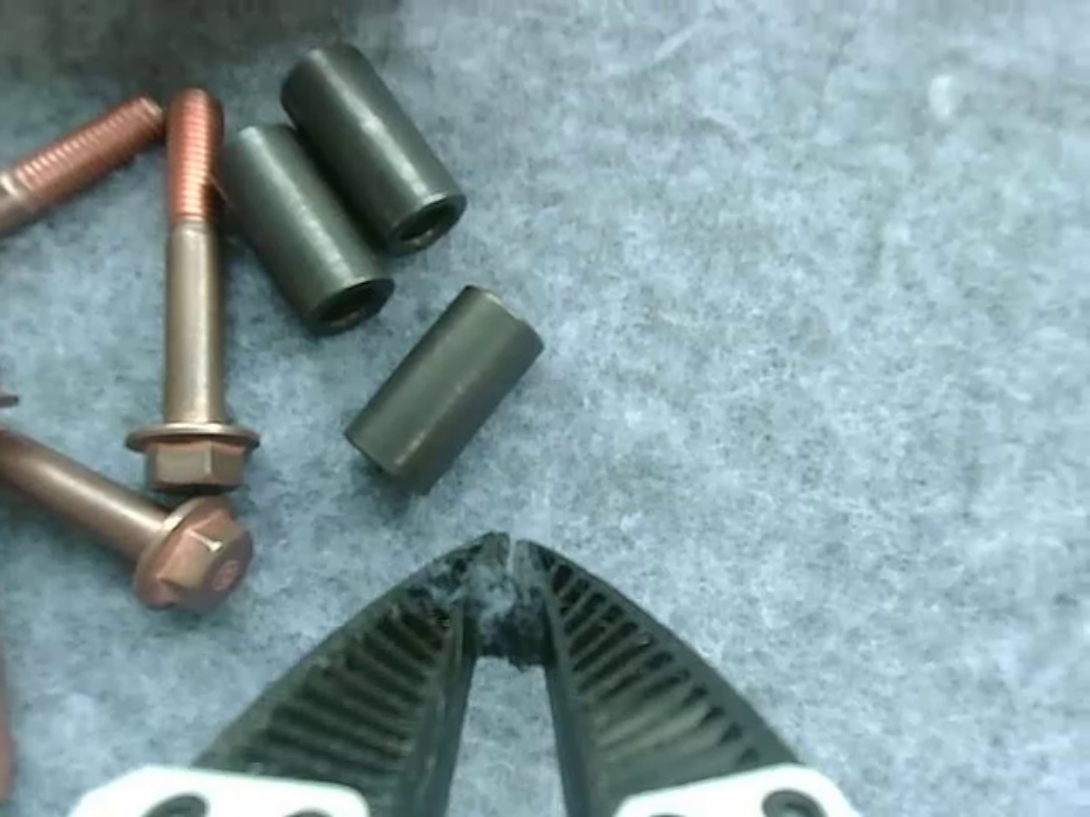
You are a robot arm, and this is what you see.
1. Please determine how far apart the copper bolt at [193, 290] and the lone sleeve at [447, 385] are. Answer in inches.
Approx. 1.9 in
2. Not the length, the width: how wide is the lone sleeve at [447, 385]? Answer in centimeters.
Approx. 1.7 cm
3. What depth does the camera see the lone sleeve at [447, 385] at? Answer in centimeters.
Approx. 12.5 cm
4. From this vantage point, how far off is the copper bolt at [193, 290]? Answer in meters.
Approx. 0.134 m
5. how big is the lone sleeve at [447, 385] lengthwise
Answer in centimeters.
Approx. 3.3 cm
